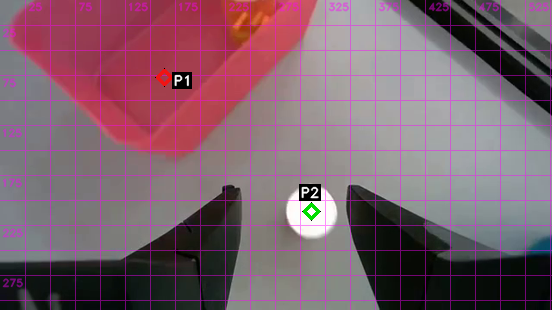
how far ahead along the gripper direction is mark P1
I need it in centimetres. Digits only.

14.0

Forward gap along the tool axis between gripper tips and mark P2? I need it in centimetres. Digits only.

2.9

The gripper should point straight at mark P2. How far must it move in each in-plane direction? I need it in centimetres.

right by 0.8 / down by 2.4

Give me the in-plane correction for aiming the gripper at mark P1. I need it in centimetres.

left by 10.2 / up by 3.3

